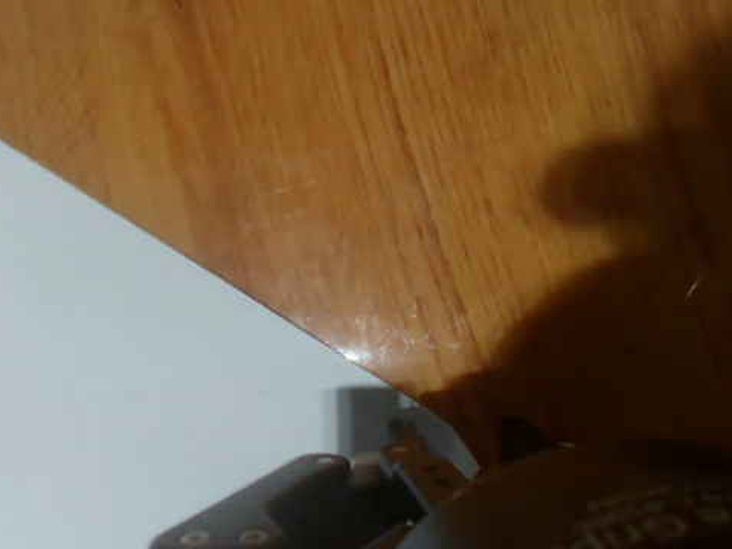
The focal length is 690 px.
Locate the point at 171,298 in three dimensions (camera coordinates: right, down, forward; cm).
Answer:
(-6.5, 0.8, 22.8)

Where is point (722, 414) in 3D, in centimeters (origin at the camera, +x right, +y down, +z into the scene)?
(10.7, 4.2, 21.3)

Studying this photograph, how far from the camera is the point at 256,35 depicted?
0.741ft

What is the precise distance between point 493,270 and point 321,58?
0.088 metres

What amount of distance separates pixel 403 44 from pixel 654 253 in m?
0.102

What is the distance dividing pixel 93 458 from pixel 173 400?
0.113 ft

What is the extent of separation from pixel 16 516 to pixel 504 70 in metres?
0.220

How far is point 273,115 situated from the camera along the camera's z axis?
0.225 metres

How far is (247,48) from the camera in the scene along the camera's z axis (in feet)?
0.741

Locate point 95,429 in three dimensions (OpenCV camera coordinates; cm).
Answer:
(-9.2, 5.2, 23.1)

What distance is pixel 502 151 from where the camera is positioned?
21.9 cm

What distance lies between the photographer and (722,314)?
213 millimetres

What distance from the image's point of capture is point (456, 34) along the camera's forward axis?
220mm

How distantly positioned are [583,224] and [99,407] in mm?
169

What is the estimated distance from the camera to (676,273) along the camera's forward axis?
21.4cm

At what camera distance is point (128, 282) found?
230 mm

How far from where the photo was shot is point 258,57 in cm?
22.6

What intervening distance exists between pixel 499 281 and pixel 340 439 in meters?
0.072
